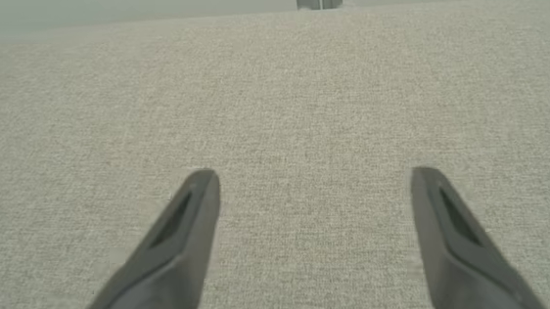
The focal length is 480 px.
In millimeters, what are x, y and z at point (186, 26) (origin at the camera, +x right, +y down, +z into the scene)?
(-87, -126, 478)

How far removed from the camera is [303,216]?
0.828 ft

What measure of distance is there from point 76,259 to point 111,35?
0.290 meters

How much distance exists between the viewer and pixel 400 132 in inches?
11.46

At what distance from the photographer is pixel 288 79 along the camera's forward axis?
35.3cm

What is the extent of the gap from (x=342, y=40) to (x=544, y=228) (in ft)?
0.744

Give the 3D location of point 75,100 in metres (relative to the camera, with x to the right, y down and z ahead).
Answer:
(-0.151, -0.041, 0.371)

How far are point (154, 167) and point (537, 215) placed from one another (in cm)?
21.5

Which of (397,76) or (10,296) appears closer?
(10,296)

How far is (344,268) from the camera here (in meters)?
0.228

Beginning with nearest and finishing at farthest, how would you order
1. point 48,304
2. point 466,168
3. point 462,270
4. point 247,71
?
point 462,270 < point 48,304 < point 466,168 < point 247,71

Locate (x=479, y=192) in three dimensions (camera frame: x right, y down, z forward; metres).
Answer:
(0.108, 0.020, 0.250)

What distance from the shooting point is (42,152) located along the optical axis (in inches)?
12.83

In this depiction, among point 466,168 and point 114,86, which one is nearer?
point 466,168

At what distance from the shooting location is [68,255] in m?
0.257

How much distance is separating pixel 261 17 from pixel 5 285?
1.077 feet

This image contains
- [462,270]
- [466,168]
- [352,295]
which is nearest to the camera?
[462,270]

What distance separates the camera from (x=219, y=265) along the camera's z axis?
238 millimetres

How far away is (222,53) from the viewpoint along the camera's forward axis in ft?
1.329

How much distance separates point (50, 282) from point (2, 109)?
0.626ft

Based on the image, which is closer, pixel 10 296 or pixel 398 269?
pixel 398 269

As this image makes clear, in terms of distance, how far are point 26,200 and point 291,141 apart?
16.1 centimetres

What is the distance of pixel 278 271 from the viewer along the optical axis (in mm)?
231
